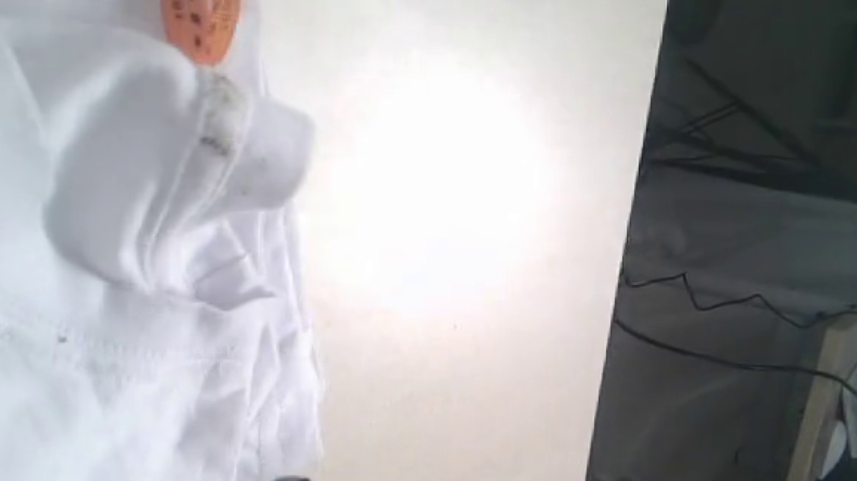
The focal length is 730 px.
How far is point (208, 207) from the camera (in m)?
0.196
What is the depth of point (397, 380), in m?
0.292
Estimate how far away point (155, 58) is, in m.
0.175
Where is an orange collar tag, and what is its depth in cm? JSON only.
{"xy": [199, 23], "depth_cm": 18.0}
